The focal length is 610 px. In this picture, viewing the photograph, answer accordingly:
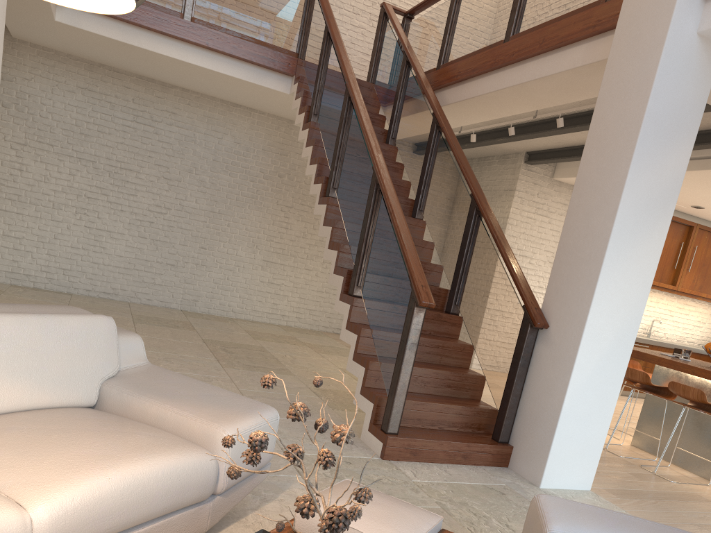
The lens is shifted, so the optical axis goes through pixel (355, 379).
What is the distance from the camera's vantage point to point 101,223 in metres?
7.87

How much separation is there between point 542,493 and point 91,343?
2.82 metres

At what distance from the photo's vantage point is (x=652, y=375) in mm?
5744

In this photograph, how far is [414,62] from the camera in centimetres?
618

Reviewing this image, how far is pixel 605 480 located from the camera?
4.48 metres

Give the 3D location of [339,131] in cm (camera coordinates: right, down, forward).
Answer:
(-14, -218, 532)

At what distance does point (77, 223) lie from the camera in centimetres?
776

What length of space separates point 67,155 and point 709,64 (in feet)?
22.9

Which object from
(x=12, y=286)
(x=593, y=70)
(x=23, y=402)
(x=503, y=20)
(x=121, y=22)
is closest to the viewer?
(x=23, y=402)

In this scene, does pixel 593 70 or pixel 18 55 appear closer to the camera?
pixel 593 70

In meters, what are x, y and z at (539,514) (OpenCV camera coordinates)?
(0.65, 0.48, 2.14)

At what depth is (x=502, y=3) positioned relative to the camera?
5.43 m

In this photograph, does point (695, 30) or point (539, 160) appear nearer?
point (695, 30)

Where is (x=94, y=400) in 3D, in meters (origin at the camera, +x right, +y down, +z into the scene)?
(-1.10, 0.09, 2.56)

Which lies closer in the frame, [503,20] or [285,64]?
[503,20]

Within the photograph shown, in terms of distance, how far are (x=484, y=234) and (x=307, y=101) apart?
297 centimetres

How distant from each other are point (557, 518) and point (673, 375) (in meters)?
4.12

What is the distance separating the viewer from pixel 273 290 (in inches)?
352

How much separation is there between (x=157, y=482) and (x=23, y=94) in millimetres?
7192

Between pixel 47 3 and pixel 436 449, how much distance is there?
17.5ft

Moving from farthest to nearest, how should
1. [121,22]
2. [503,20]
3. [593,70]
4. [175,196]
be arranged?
[175,196] → [121,22] → [503,20] → [593,70]

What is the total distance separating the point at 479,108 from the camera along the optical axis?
5.95 meters

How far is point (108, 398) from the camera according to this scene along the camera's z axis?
257 centimetres
